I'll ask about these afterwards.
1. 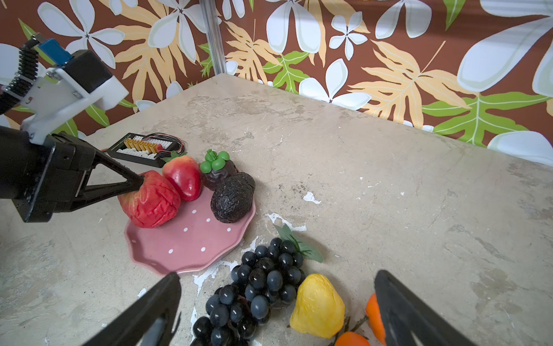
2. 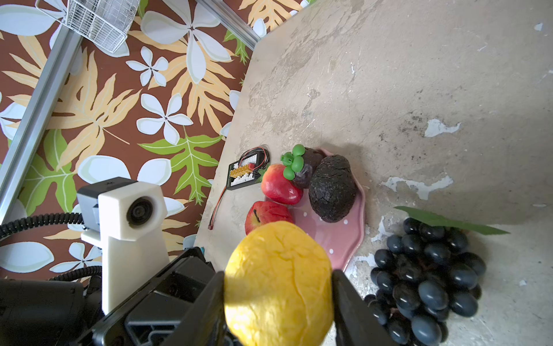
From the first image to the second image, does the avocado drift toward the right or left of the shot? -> Right
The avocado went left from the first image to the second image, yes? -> No
